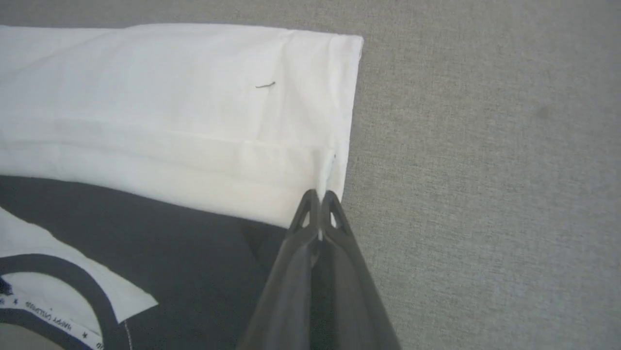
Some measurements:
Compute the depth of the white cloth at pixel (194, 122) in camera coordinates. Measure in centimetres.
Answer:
Around 14.7 cm.
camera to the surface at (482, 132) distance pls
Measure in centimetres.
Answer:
Around 16.1 cm.
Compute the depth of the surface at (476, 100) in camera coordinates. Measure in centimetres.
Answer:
Around 16.7 cm.
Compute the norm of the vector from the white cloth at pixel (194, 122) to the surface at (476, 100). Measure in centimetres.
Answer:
Around 19.1 cm.
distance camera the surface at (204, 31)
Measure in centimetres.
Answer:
Around 16.2 cm.
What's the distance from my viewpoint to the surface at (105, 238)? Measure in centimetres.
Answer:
Around 14.2 cm.
